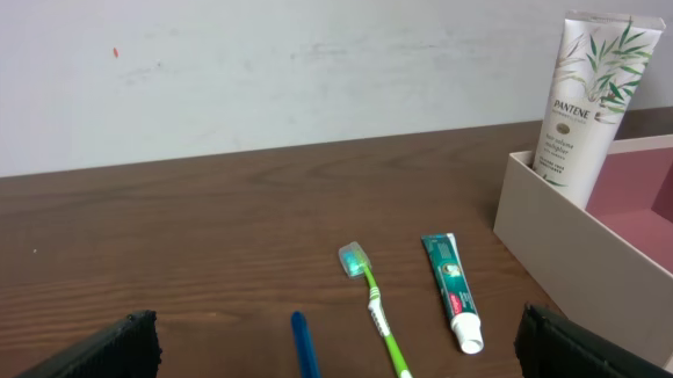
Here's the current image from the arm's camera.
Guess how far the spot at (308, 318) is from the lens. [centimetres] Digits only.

31.6

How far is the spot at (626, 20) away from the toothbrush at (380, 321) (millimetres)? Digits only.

277

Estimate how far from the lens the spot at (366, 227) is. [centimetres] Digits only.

42.4

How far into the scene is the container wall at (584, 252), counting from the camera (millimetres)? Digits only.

275

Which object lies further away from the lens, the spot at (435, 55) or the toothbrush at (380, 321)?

spot at (435, 55)

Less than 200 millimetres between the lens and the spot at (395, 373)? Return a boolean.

false

